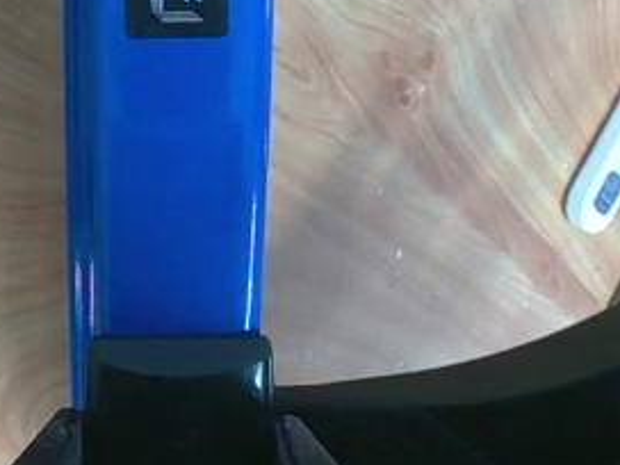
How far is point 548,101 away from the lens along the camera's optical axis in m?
0.319

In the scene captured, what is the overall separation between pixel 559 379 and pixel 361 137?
0.079 metres

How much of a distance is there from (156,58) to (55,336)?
88 millimetres

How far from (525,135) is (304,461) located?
22.0 centimetres

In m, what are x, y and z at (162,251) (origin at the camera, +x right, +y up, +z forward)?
(-0.020, -0.003, 0.132)

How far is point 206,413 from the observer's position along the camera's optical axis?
129mm

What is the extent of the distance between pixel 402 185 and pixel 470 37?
42mm

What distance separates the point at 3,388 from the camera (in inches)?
7.54

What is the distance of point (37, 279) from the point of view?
0.186 meters

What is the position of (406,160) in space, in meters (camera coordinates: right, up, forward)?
(0.025, 0.019, 0.271)

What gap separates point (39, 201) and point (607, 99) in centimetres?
23.1

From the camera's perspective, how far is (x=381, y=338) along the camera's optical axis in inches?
11.97

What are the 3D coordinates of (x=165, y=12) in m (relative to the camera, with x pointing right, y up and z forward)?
(-0.019, 0.028, 0.127)

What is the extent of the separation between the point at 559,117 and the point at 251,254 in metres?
0.218

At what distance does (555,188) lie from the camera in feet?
1.152

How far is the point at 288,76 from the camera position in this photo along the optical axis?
21.9 cm

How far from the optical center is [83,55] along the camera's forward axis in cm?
12.6

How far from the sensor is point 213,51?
0.129 metres
